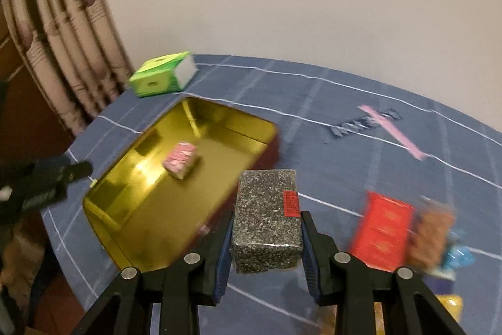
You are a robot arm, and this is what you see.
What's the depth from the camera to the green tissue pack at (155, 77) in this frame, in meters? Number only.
0.395
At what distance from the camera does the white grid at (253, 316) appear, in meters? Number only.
0.168
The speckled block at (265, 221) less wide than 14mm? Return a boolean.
False
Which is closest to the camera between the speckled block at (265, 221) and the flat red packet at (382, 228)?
speckled block
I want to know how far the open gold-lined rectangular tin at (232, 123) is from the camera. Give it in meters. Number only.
0.306
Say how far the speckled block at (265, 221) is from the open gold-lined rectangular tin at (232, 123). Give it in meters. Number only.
0.224
